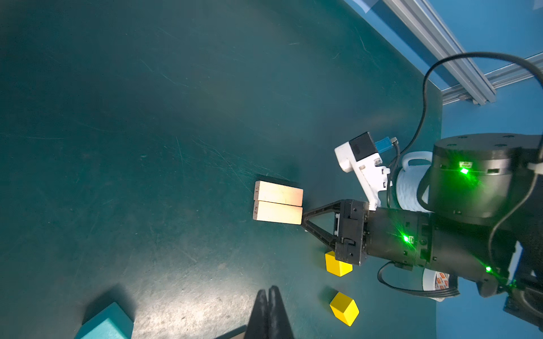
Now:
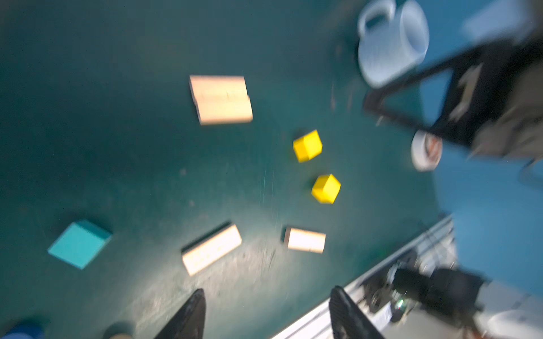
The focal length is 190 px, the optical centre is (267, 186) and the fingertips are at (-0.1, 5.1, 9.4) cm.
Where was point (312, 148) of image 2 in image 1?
[345, 270]
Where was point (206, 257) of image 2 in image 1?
out of view
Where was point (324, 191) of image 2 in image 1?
[344, 314]
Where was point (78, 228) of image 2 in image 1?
[106, 318]
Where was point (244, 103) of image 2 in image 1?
[296, 212]
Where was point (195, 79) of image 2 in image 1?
[263, 183]
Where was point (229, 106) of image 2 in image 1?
[283, 212]
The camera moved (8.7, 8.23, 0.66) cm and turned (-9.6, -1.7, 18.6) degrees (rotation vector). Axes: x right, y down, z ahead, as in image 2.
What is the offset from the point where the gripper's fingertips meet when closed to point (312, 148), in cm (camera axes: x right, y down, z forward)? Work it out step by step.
In image 1: (345, 270)
Lens distortion: small, but non-square pixels can throw off triangulation
Estimated depth: about 31.0 cm
Right of the camera: about 7.4 cm
Down from the camera: about -5.8 cm
Offset = (right, down, depth) - fingertips = (7.4, -5.8, 31.0) - (-0.1, 5.1, 9.4) = (7.5, -10.9, 21.6) cm
Would closing now pinch that exact spot? no
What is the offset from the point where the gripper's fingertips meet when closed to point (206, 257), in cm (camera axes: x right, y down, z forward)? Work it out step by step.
In image 1: out of view, so can't triangulate
Estimated depth: about 24.5 cm
Right of the camera: about -7.9 cm
Down from the camera: about 8.5 cm
Offset = (right, down, depth) - fingertips = (-7.9, 8.5, 24.5) - (-0.1, 5.1, 9.4) = (-7.8, 3.4, 15.1) cm
Would closing now pinch that exact spot? no
